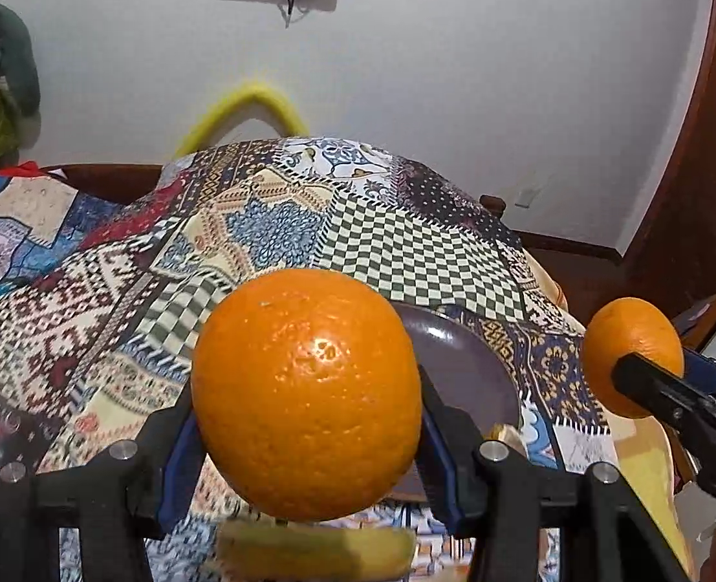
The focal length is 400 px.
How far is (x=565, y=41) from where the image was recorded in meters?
1.248

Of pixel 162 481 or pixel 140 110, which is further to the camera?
pixel 140 110

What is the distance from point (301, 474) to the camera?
0.076 m

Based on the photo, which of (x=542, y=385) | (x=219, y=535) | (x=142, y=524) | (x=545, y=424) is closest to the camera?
(x=142, y=524)

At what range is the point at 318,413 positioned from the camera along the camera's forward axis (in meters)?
0.078

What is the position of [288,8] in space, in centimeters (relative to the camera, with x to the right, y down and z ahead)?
(-20.7, -94.2, 107.3)

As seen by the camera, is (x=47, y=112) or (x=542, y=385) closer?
(x=542, y=385)

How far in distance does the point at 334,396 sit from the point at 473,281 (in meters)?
0.427

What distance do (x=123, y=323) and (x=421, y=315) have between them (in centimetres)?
27.3

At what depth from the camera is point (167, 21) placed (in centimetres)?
100.2

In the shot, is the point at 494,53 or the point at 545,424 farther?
the point at 494,53

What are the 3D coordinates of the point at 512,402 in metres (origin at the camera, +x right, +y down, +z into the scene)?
(0.134, 0.095, 0.315)

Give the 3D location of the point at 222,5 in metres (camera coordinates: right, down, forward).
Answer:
(-0.424, -0.950, 1.016)

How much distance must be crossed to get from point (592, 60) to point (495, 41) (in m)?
0.522

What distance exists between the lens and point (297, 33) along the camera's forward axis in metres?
1.139

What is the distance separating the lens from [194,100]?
121.3 centimetres

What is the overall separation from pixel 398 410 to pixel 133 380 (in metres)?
0.241

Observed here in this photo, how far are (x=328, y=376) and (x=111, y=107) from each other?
5.070 ft

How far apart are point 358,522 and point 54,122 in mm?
1662

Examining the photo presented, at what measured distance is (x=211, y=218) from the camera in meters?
0.434

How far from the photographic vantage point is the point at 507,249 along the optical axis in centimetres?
62.4

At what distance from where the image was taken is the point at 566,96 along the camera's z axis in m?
1.419

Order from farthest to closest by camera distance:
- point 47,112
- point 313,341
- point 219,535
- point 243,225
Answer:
point 47,112 → point 243,225 → point 219,535 → point 313,341
